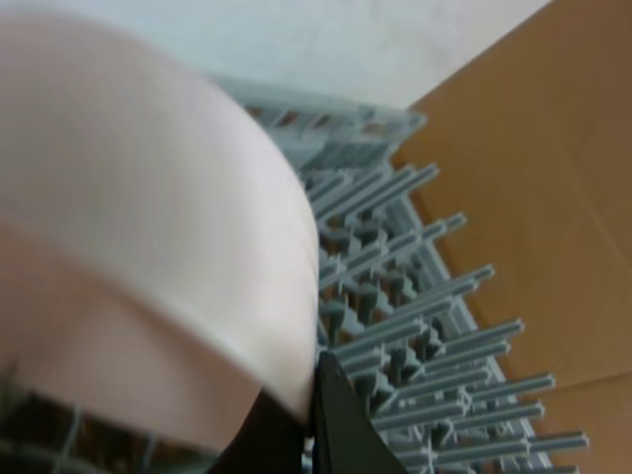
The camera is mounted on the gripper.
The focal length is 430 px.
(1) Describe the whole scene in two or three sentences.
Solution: A pale, curved object, blurry and close to the camera, fills much of the left side. Behind it is a grey rack with rows of thin prongs, and the dark tips of a gripper show at the bottom edge. A plain brown surface is on the right, and a pale surface is at the top.
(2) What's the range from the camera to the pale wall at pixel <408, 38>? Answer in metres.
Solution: approximately 0.438 meters
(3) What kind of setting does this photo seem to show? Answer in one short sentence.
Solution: It looks like a close-up of a dish rack with rows of prongs.
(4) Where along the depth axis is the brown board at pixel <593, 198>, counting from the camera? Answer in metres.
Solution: approximately 0.480 meters
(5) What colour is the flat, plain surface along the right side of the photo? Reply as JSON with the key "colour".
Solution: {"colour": "brown"}
